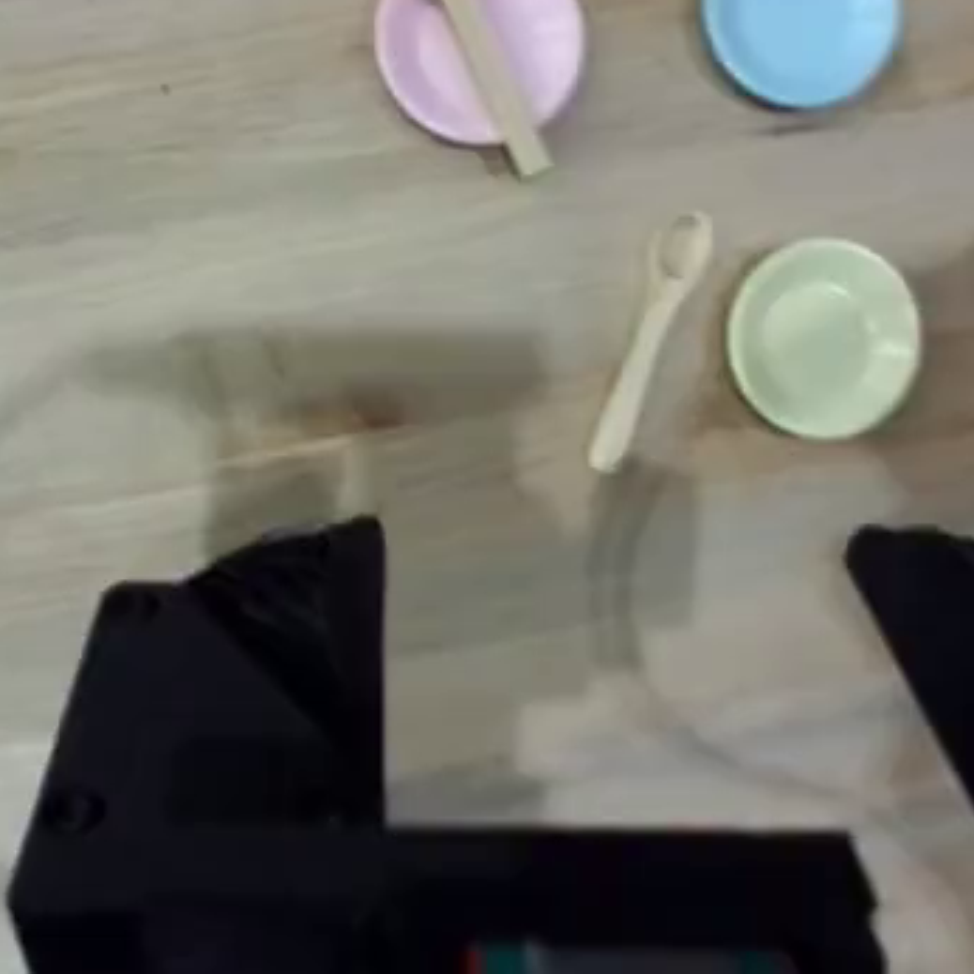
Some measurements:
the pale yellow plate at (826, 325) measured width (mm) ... 81
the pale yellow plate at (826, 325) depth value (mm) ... 412
